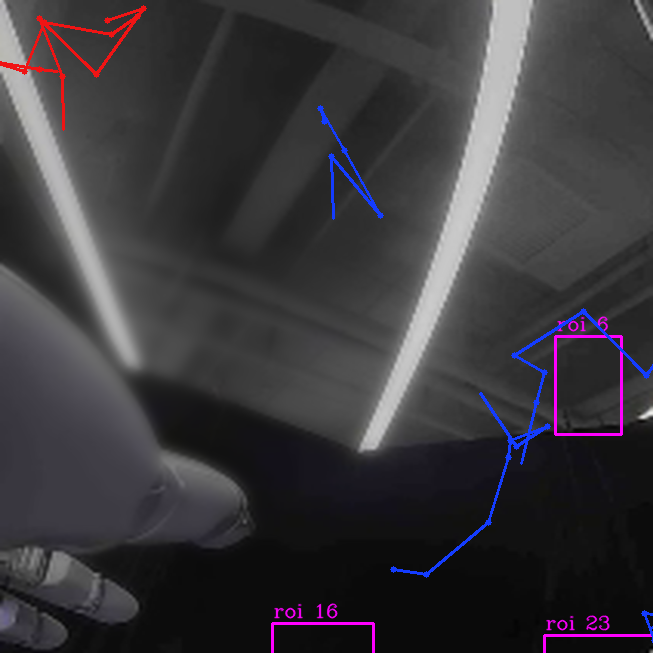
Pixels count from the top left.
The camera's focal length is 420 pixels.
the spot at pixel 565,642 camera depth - 0.90 m
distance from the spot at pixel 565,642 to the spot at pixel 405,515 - 0.73 m
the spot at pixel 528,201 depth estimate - 2.40 m
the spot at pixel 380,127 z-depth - 2.13 m
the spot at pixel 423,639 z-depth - 1.08 m
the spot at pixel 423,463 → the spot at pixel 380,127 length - 1.65 m
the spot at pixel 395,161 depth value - 2.25 m
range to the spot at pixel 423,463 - 1.74 m
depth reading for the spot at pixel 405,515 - 1.55 m
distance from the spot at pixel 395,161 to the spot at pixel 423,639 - 2.18 m
